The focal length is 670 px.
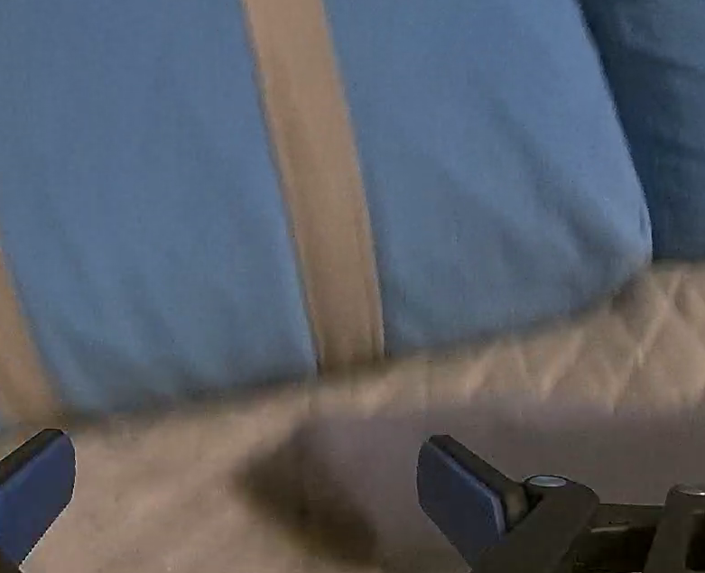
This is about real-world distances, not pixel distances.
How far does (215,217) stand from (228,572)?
0.184 meters

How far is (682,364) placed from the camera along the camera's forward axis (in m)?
0.340

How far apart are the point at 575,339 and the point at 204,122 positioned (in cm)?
24.5

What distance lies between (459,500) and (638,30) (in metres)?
0.356

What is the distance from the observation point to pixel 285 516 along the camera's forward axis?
1.086ft

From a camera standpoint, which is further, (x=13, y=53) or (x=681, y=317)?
(x=681, y=317)

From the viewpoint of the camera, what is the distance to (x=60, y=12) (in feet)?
1.057

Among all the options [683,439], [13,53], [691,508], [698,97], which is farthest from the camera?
[698,97]

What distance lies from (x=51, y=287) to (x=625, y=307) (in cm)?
33.9

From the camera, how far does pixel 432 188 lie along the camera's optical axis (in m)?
0.362

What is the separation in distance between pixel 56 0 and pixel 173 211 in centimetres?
13.9

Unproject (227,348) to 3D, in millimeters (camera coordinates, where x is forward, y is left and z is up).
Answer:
(378, 71, -36)

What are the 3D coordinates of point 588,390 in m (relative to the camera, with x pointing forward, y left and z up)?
(0.347, -0.129, -0.055)

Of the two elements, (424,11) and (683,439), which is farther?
(424,11)

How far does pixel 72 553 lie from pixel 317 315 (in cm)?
19.4

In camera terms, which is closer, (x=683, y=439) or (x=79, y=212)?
(x=683, y=439)

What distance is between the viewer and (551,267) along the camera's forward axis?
1.254ft

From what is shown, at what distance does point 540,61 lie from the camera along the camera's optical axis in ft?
1.212

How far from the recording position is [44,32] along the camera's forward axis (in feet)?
1.055

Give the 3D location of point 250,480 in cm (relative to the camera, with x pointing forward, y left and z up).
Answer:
(35.5, 5.4, -10.7)

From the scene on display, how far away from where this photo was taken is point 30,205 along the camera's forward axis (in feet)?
1.089

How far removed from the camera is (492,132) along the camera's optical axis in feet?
1.187

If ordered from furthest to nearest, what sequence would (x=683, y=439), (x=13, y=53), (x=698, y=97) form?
(x=698, y=97)
(x=13, y=53)
(x=683, y=439)
